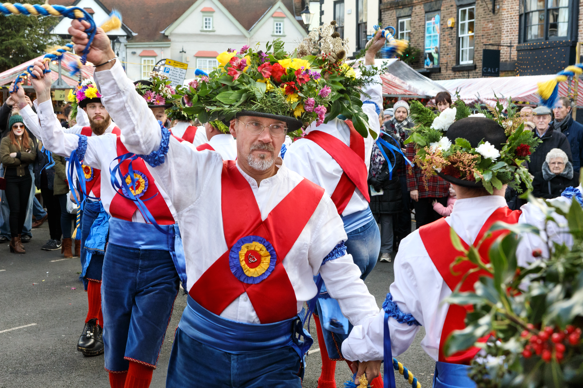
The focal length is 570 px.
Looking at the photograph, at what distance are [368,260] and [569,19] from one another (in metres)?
14.7

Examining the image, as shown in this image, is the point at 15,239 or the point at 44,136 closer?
the point at 44,136

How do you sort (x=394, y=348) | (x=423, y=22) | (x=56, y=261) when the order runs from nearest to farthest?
(x=394, y=348), (x=56, y=261), (x=423, y=22)

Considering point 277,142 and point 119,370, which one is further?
point 119,370

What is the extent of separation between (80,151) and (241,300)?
86.3 inches

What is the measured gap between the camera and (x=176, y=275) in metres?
3.79

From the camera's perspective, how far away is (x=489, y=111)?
274cm

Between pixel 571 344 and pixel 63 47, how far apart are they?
9.13 ft

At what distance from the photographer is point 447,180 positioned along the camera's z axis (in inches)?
93.6

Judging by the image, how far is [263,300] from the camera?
238 centimetres

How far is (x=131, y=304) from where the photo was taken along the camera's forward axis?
3.63 m

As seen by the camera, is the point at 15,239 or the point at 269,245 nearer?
the point at 269,245

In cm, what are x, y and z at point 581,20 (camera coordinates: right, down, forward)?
(789, -474, 1539)

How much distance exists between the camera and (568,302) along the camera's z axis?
968mm

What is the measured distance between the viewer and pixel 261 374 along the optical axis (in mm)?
2398

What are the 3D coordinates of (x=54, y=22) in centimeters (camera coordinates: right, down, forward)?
(-1074, -781, 2566)

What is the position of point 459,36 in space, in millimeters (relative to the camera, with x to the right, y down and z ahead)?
(5860, -5487, 19719)

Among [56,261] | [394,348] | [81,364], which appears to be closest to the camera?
[394,348]

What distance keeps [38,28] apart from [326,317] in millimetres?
25429

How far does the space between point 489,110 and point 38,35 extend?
1033 inches

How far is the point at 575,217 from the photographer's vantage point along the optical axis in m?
1.12

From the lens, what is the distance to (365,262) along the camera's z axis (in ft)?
13.0

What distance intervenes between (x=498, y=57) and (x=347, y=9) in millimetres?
9945
